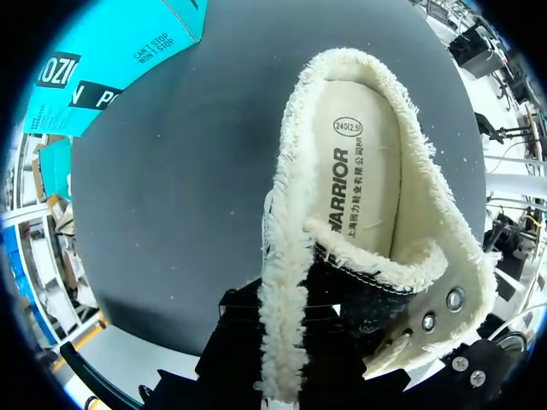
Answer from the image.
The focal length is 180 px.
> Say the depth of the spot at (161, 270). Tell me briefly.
The range from the camera to the spot at (161, 270) is 152 millimetres.
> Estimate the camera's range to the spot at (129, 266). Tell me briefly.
From the viewpoint of this photo, the spot at (129, 266) is 156 millimetres away.
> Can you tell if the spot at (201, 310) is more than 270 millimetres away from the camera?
No.
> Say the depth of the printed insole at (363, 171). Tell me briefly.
Seen from the camera, the printed insole at (363, 171) lies at a depth of 112 millimetres.
